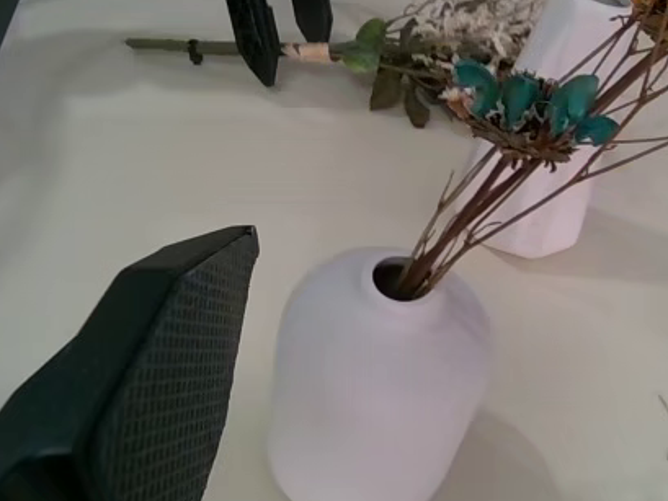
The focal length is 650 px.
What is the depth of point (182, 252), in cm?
8.3
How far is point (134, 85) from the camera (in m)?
0.425
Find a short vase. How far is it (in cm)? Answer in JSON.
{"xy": [379, 408], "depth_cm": 19.7}
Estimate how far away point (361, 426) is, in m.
0.201
